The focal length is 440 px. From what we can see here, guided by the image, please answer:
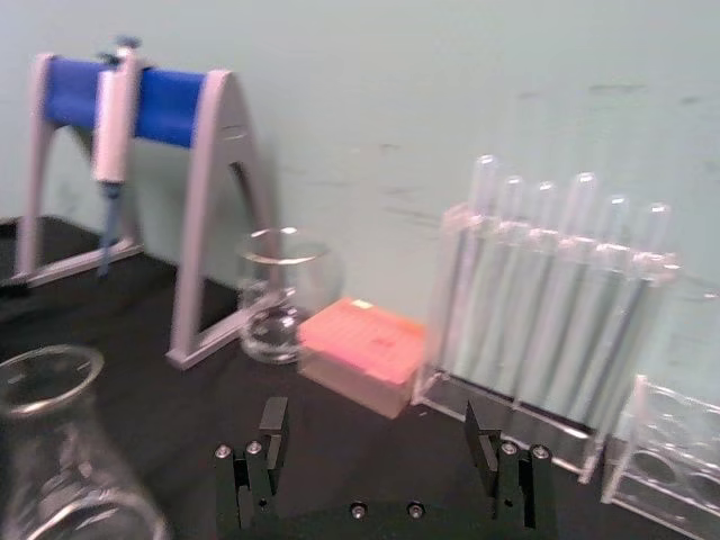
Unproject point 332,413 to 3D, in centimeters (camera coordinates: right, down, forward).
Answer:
(-2.2, 12.8, 39.6)

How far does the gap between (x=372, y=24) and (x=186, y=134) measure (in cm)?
19.6

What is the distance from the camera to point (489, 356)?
43.3 centimetres

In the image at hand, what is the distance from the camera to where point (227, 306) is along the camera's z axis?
1.803 ft

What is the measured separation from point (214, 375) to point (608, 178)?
0.384 m

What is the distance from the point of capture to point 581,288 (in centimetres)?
36.5

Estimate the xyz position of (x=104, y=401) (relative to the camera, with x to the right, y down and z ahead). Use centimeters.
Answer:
(-22.0, 11.4, 38.2)

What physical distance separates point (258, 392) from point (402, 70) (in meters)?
0.320

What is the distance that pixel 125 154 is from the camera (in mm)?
432

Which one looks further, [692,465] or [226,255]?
[226,255]

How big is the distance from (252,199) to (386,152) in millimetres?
147

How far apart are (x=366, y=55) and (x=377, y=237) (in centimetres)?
17.3

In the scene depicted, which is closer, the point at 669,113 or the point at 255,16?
the point at 669,113

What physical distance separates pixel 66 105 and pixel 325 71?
29.9 centimetres

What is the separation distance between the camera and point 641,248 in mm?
333

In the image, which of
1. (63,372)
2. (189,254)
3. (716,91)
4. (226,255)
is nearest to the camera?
(63,372)

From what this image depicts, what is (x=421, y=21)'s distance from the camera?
36.8 cm

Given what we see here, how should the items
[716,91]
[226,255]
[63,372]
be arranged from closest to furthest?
[63,372] < [716,91] < [226,255]

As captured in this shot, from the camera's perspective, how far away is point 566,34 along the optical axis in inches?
12.57

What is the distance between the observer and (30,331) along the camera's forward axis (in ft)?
1.520

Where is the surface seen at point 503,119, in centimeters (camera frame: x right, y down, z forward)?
(11.9, -12.3, 36.0)

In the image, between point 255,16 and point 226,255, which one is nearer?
point 255,16

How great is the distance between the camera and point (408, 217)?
0.435 metres
